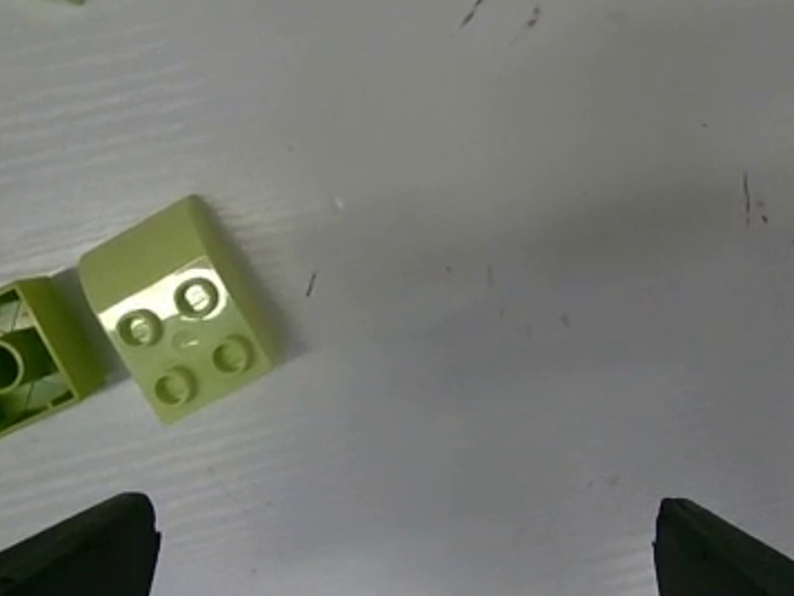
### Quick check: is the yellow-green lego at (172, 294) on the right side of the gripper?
nope

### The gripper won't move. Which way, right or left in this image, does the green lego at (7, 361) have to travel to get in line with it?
right

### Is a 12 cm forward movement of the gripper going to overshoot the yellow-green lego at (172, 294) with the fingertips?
yep

